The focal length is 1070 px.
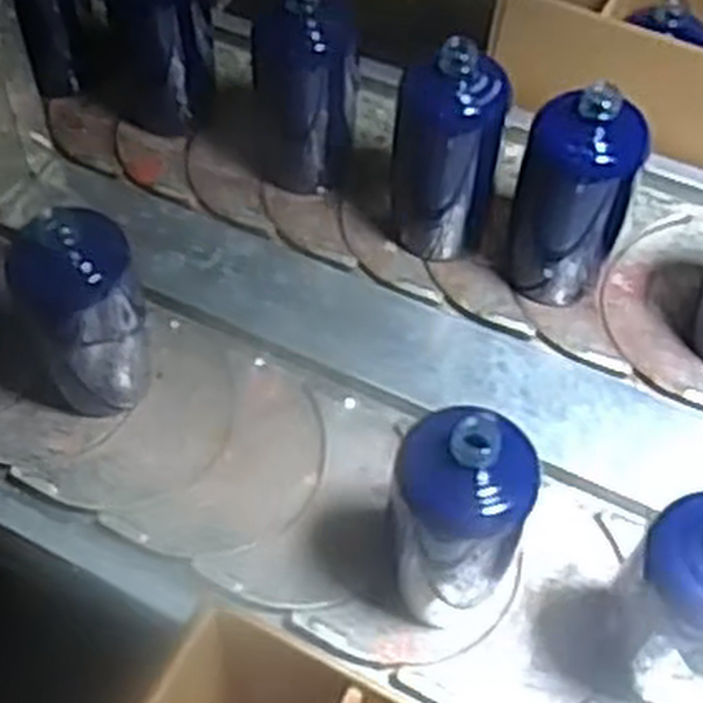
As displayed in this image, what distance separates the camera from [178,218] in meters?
0.879

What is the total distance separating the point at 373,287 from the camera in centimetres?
85.1

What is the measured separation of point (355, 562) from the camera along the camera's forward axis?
28.93 inches

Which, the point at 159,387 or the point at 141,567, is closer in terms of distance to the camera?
the point at 141,567

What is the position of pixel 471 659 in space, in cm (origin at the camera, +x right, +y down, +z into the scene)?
(7.6, 19.8, 70.1)

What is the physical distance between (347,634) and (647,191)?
17.89 inches

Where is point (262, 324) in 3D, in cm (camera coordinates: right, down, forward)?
(-7.1, -2.2, 83.6)

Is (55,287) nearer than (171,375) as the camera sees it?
Yes

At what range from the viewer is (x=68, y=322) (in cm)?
70.6

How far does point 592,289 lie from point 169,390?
33.8 cm

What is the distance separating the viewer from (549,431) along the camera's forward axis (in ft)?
2.578

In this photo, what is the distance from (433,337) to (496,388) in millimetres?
62

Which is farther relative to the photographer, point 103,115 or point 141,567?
point 103,115

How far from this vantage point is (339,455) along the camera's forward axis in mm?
775

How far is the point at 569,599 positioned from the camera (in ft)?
2.381

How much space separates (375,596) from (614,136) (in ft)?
1.153

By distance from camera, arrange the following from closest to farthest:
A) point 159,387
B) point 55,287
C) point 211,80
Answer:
point 55,287 < point 159,387 < point 211,80

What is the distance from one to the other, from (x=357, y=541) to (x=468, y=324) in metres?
0.196

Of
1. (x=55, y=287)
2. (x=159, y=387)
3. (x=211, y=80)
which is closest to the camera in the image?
(x=55, y=287)

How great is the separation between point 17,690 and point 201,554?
80.4cm

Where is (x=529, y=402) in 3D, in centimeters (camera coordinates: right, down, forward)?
(12.8, 3.7, 79.6)

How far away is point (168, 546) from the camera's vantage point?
28.80 inches

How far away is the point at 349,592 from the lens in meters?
0.730
